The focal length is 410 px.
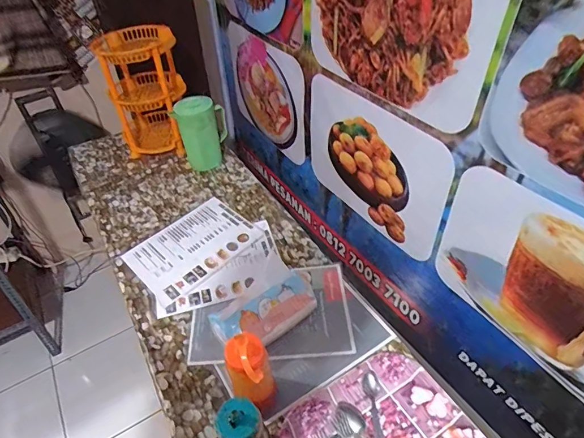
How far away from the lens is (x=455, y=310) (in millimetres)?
1234

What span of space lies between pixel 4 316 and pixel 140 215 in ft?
2.86

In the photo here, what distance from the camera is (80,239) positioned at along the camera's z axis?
198.4cm

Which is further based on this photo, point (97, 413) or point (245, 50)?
point (245, 50)

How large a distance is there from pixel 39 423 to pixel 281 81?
1555 mm

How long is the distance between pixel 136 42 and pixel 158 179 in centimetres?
43.8

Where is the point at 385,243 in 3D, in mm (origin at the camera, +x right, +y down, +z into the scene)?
(301, 80, 1344)

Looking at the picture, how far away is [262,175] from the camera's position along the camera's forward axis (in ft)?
6.42

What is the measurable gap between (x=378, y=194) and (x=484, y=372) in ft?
1.97

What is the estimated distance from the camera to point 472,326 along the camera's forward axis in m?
1.20

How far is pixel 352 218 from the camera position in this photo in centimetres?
149.6

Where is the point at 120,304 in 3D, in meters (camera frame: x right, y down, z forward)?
(-0.887, 0.440, 2.050)

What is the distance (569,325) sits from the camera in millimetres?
913

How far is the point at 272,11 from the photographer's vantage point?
4.369 ft

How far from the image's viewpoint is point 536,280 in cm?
93.1

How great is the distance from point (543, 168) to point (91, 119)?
157.1cm

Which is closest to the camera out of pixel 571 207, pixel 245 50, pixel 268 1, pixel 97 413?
pixel 571 207

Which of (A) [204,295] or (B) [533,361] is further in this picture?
(B) [533,361]

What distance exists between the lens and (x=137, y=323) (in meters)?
0.85

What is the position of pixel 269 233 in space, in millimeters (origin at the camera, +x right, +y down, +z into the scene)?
(-58, 36, 1020)

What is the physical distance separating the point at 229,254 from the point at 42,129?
108.0 centimetres

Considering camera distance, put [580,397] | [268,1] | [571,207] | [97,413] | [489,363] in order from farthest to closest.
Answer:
[97,413], [268,1], [489,363], [580,397], [571,207]

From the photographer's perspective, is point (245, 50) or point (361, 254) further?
point (245, 50)
